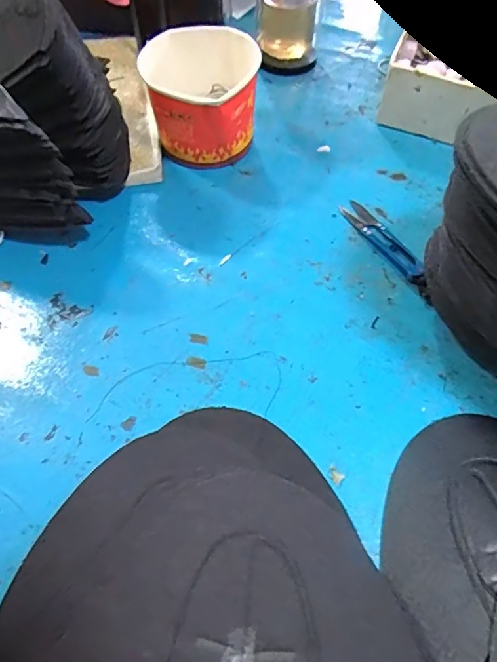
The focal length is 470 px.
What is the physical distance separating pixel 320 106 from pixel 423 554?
0.48m

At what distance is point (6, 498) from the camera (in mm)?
305

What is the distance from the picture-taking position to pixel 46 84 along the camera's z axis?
37.3cm

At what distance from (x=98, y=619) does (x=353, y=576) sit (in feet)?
0.43

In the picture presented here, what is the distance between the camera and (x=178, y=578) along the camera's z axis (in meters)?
0.25

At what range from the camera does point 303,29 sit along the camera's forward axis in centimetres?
55.3

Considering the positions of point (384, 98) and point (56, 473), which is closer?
point (56, 473)

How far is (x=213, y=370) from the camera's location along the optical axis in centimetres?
35.4

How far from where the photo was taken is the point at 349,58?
0.62m

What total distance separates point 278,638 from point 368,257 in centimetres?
29.6

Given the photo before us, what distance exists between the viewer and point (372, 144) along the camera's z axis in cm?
51.1

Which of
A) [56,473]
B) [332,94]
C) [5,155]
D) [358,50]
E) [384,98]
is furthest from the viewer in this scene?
[358,50]

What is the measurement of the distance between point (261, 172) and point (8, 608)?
411mm

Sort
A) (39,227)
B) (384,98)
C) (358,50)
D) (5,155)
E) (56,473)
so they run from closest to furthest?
1. (56,473)
2. (5,155)
3. (39,227)
4. (384,98)
5. (358,50)

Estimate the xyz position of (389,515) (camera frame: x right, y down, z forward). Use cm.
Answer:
(8.8, 11.5, 29.6)

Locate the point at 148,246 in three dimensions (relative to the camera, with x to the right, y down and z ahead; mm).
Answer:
(-89, -76, 423)

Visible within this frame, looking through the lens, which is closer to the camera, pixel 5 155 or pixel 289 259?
pixel 5 155

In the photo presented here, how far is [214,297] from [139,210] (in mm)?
125

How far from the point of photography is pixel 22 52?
0.35 m

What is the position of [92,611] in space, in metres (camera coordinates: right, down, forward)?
(-0.077, 0.139, 0.235)

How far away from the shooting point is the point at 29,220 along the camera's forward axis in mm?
399

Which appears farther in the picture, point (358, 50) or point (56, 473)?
point (358, 50)

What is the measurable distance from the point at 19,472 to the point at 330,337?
0.786 feet
